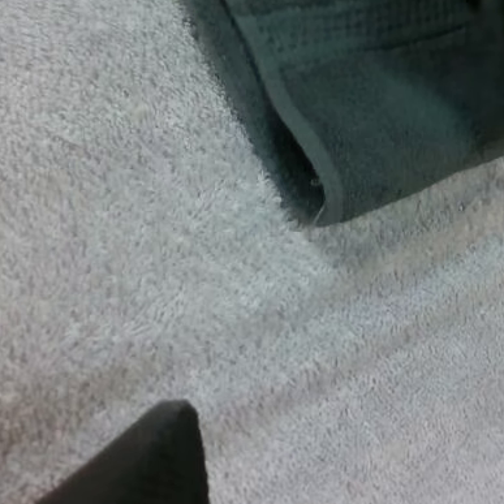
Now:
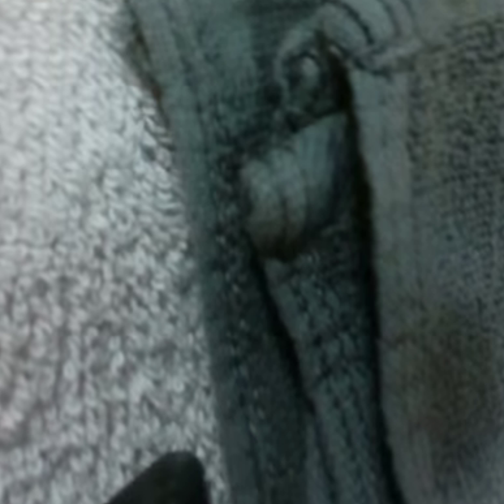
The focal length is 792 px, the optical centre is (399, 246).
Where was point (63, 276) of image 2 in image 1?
[149, 31]
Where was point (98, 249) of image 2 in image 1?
[159, 22]
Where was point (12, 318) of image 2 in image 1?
[137, 43]
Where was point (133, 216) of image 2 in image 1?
[168, 11]
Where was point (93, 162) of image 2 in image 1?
out of view
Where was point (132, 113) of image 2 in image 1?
out of view
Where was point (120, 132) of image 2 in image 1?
out of view
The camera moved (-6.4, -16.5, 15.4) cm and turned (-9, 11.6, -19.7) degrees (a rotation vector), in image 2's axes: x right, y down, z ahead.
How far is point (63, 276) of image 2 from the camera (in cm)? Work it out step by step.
In image 1: (149, 31)
Lens distortion: small
Without the rotation = (149, 31) rotated by (9, -11.6, 19.7) degrees = (64, -248)
Disparity in y = -248 - 276 = -524 px
Pixels from centre = -248 - 246 = -494 px
Depth = (focal length · move down - pixels from centre · move ahead) / disparity = (792 · (-16.5) - (-494) · 15.4) / (-524) = (-13068 - (-7607.6)) / (-524) = -5460.4 / (-524) = 10.4 cm
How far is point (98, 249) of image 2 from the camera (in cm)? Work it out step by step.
In image 1: (159, 22)
Lens distortion: small
Without the rotation = (159, 22) rotated by (9, -11.6, 19.7) degrees = (79, -253)
Disparity in y = -253 - 249 = -502 px
Pixels from centre = -253 - 246 = -499 px
Depth = (focal length · move down - pixels from centre · move ahead) / disparity = (792 · (-16.5) - (-499) · 15.4) / (-502) = (-13068 - (-7684.6)) / (-502) = -5383.4 / (-502) = 10.7 cm
